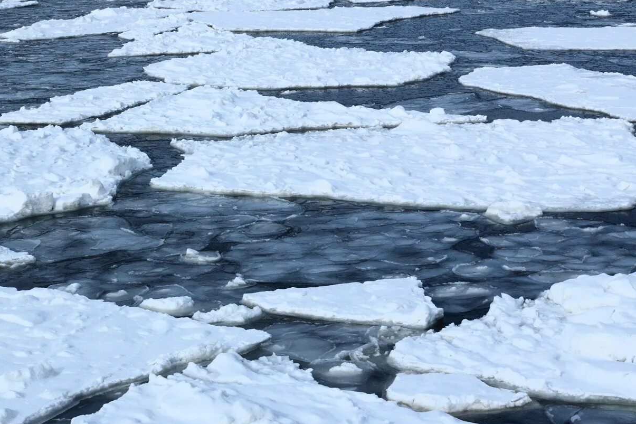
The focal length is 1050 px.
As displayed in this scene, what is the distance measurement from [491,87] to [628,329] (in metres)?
4.71

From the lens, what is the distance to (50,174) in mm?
6234

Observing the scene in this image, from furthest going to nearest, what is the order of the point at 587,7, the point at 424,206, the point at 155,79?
the point at 587,7 → the point at 155,79 → the point at 424,206

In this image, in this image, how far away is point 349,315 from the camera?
4382 mm

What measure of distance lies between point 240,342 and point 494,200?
2.17m

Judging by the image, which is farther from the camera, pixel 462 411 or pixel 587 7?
pixel 587 7

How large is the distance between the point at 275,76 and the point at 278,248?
3952mm

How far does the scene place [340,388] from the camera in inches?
151

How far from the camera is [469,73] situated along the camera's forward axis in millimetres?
9128

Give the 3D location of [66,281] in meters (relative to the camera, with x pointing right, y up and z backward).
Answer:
(-1.17, -0.33, -4.98)

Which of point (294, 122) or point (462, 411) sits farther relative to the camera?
point (294, 122)

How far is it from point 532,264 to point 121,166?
2750 mm

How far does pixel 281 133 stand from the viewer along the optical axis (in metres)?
7.20

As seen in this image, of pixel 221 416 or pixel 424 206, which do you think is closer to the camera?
pixel 221 416

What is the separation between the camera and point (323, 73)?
361 inches

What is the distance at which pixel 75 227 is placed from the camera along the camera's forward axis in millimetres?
5711

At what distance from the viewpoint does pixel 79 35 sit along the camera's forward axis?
11619 mm

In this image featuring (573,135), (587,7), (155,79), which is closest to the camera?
(573,135)

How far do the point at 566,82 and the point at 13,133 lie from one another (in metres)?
4.33

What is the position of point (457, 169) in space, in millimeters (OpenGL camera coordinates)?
(836, 254, -6305)

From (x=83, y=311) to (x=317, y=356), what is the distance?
1.06 m

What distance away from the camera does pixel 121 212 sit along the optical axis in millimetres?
5951

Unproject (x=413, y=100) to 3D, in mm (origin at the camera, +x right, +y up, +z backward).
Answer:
(748, 870, -8245)
